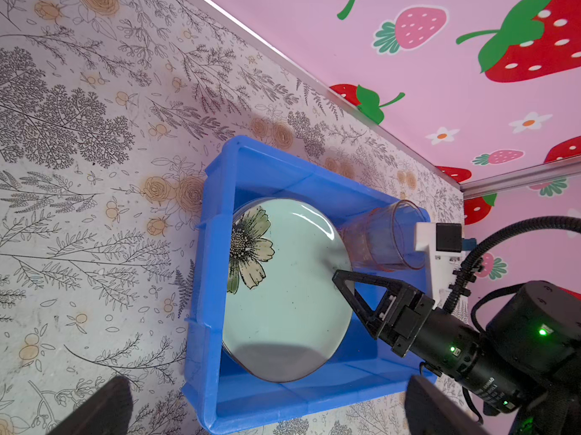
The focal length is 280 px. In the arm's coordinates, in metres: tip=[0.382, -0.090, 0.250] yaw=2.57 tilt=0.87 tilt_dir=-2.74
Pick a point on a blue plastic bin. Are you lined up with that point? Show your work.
Blue plastic bin: pixel (238, 402)
Where the gripper would land if lowered straight down: (136, 329)
Gap right in the image ≈ 0.079 m
Gap up in the image ≈ -0.058 m
Image right, in the arm's axes = (cos(yaw), sin(yaw)) = (cos(2.57), sin(2.57)) = (-0.841, 0.541)
Image up, in the arm's axes = (-sin(yaw), cos(yaw)) = (-0.541, -0.841)
Move = gap right × image right + gap up × image up = 0.079 × (-0.841, 0.541) + (-0.058) × (-0.541, -0.841) = (-0.035, 0.092) m
Target = tip + move = (0.382, -0.090) + (-0.035, 0.092) = (0.347, 0.002) m
Distance to move = √((-0.035)² + 0.092²) = 0.098 m
Lined up (within 0.02 m)? 0.098 ≥ 0.02, so no
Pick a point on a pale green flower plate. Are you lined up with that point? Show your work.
Pale green flower plate: pixel (289, 312)
Where the gripper would land if lowered straight down: (136, 329)
Gap right in the image ≈ 0.170 m
Gap up in the image ≈ 0.011 m
Image right, in the arm's axes = (cos(yaw), sin(yaw)) = (cos(2.57), sin(2.57)) = (-0.841, 0.541)
Image up, in the arm's axes = (-sin(yaw), cos(yaw)) = (-0.541, -0.841)
Move = gap right × image right + gap up × image up = 0.170 × (-0.841, 0.541) + 0.011 × (-0.541, -0.841) = (-0.149, 0.083) m
Target = tip + move = (0.382, -0.090) + (-0.149, 0.083) = (0.233, -0.007) m
Distance to move = √((-0.149)² + 0.083²) = 0.171 m
Lined up (within 0.02 m)? 0.171 ≥ 0.02, so no
